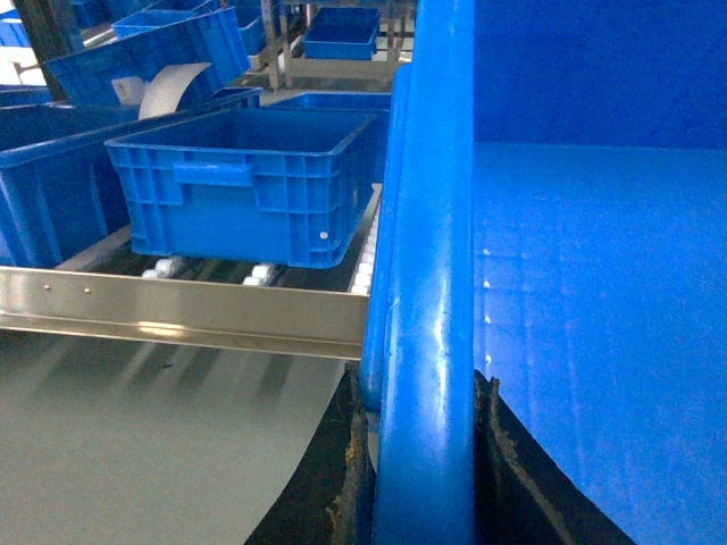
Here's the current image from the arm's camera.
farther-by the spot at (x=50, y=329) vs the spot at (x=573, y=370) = 36 cm
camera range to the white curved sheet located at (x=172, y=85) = 93 cm
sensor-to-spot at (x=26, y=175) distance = 55 cm
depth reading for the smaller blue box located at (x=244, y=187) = 60 cm
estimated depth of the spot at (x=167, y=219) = 64 cm
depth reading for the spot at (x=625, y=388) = 23 cm
